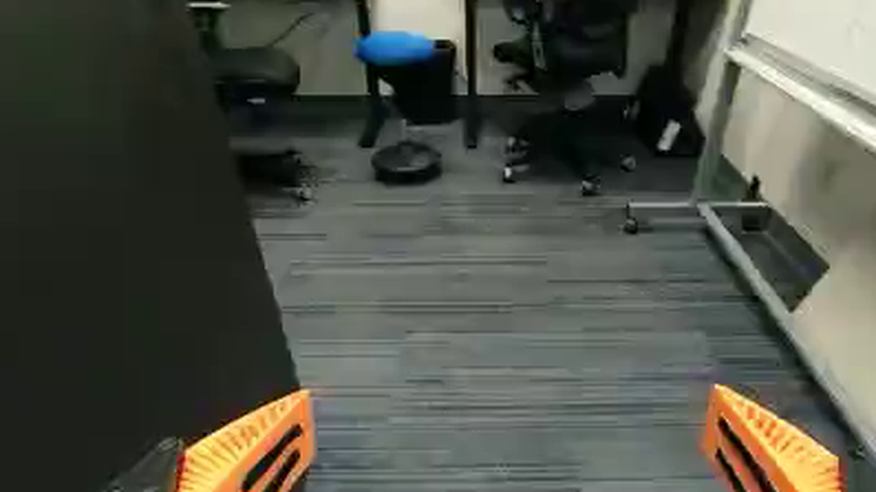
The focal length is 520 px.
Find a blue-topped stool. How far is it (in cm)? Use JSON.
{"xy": [424, 104], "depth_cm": 294.1}
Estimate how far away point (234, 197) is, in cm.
83.8
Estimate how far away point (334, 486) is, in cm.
113.5
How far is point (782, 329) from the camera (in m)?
1.422
